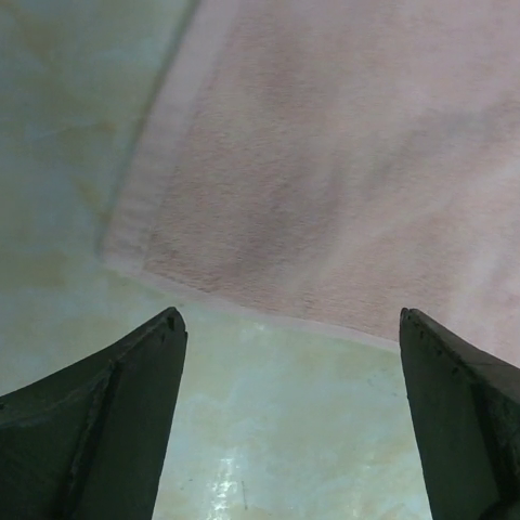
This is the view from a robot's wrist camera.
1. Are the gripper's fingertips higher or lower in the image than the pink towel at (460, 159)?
Lower.
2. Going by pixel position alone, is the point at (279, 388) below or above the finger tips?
Below.
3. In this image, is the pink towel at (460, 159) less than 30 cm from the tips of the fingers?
Yes.
